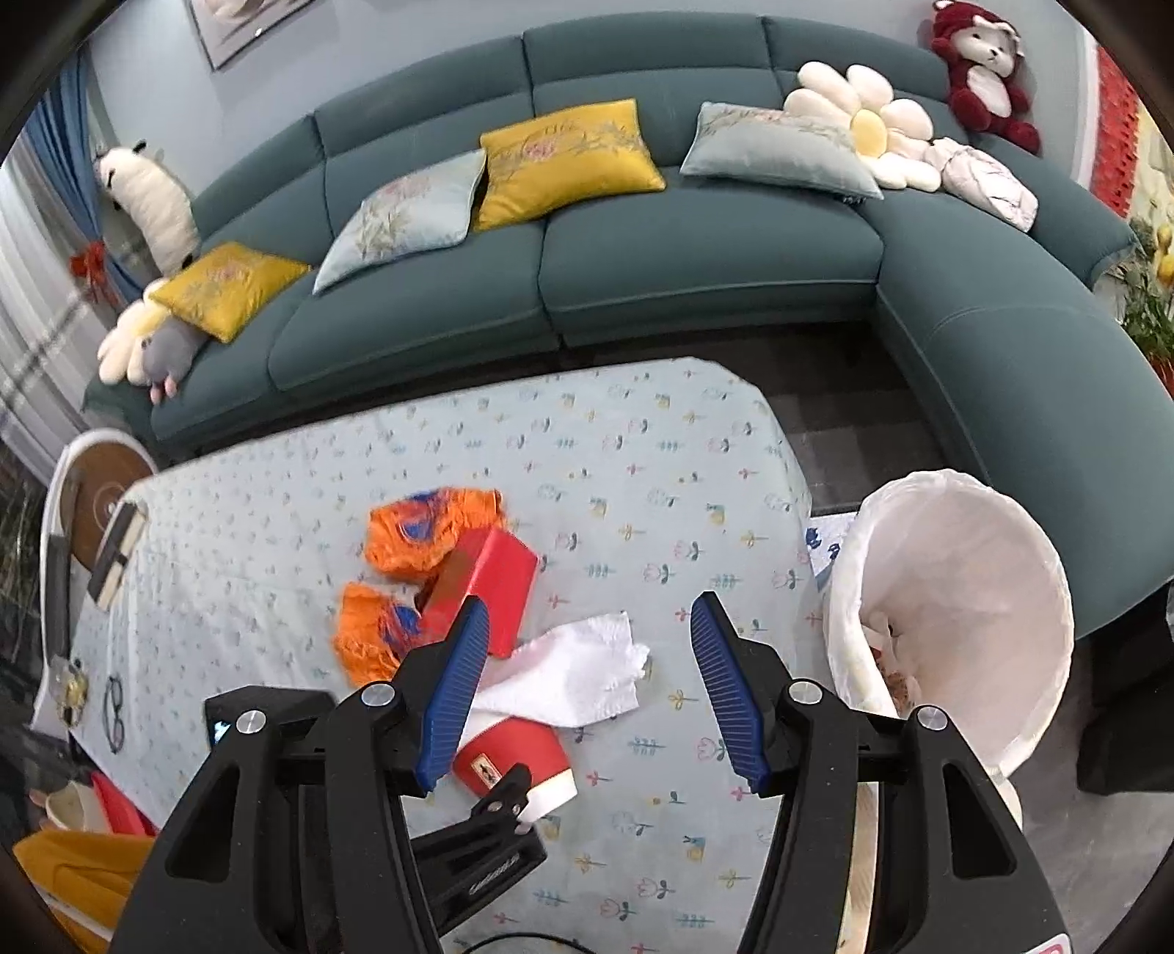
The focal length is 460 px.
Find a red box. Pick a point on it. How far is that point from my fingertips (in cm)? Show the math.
Where the fingertips would meet: at (593, 619), depth ≈ 12.9 cm
Red box: at (491, 564), depth ≈ 32.1 cm
Ahead = object depth − fingertip depth = 32.1 − 12.9 = 19.2 cm
Right of the fingertips ≈ -7.2 cm
Down from the fingertips ≈ 1.4 cm
Straight-line distance = √(ahead² + right² + down²) = √(19.2² + (-7.2)² + 1.4²) = 20.6 cm
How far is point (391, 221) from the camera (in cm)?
83.6
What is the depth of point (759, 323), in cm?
89.4
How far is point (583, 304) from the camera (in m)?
0.80
